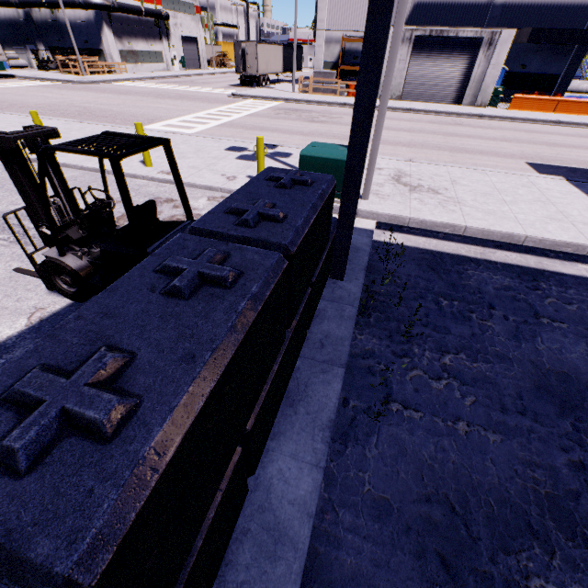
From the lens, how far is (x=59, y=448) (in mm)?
1090

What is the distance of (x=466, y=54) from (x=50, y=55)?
2021 inches

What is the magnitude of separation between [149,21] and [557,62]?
5007 centimetres

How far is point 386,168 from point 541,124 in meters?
19.1

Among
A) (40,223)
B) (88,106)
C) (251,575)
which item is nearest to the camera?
(251,575)

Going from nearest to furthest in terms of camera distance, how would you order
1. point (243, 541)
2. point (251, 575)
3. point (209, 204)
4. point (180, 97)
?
point (251, 575), point (243, 541), point (209, 204), point (180, 97)

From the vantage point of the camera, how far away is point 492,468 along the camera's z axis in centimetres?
352

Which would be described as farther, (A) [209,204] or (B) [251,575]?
(A) [209,204]

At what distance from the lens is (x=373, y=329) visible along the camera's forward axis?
507 cm

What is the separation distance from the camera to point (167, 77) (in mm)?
38562

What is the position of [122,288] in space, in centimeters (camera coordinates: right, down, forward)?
(-106, -3, 182)

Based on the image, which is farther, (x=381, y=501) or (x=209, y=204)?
(x=209, y=204)

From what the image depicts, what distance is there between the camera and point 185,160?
982cm

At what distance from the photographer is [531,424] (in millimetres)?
3922

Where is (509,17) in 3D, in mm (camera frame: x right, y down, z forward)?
(19454, -24929, 26547)

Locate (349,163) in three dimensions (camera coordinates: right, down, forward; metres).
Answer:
(0.77, -1.82, 4.08)

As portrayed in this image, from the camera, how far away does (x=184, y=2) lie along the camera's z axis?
4703cm

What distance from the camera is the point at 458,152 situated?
13.2 metres

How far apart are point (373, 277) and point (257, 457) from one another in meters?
4.32

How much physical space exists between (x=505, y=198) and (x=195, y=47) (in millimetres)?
64221

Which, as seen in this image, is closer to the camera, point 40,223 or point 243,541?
point 243,541

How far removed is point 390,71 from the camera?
601 centimetres

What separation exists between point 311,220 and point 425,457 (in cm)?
316
